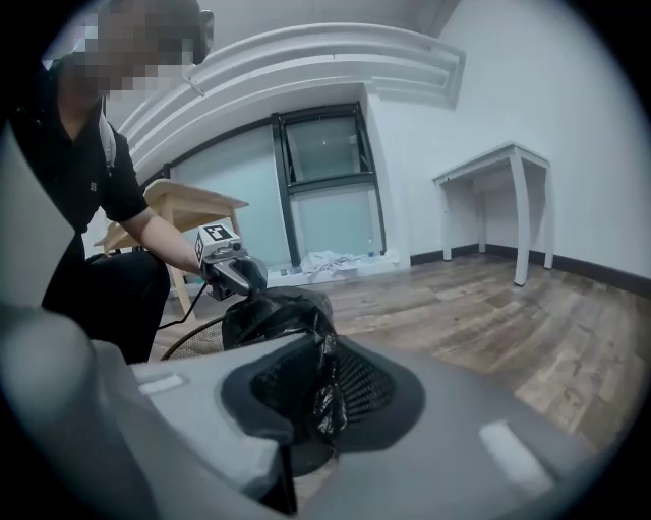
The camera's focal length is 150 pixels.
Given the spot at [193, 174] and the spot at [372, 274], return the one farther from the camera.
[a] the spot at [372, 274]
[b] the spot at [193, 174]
[b] the spot at [193, 174]
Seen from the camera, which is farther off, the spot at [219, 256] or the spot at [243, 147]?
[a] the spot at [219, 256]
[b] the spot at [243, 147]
[b] the spot at [243, 147]
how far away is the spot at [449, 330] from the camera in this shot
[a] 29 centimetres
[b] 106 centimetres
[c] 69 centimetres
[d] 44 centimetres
[d] 44 centimetres
